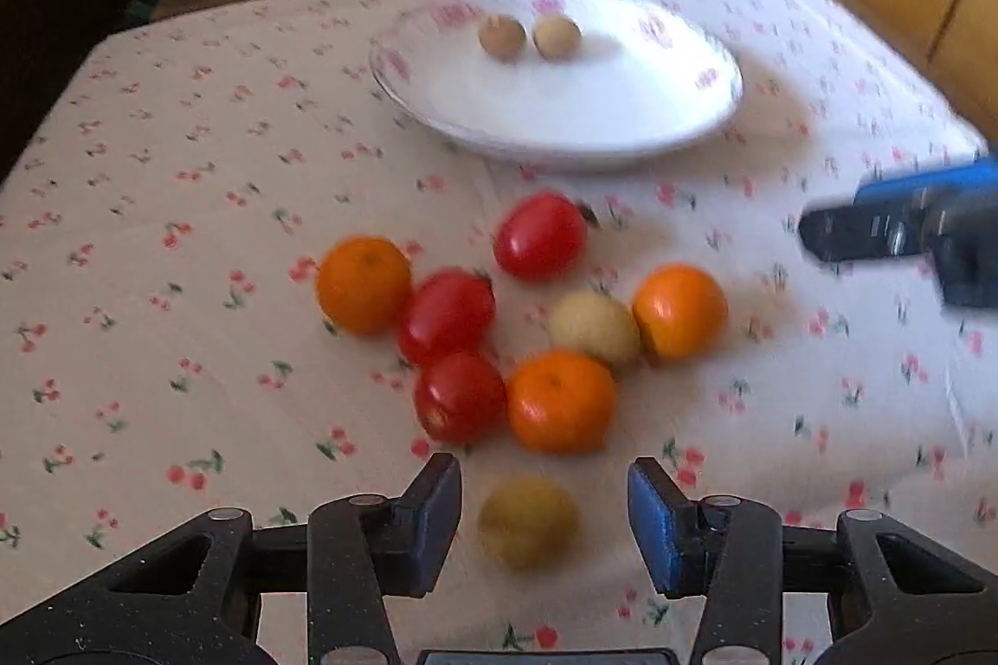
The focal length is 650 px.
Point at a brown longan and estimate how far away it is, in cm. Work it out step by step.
Pixel: (527, 521)
Opposite edges: (495, 561), (560, 486)
Span in the image = sqrt((560 - 495)^2 + (561 - 486)^2) = 99 px
Real span: about 2.8 cm
Depth = focal length * real span / span in the image = 650 * 2.8 / 99 = 18.4 cm
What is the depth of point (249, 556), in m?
0.09
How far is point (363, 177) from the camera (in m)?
0.28
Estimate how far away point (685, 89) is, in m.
0.33
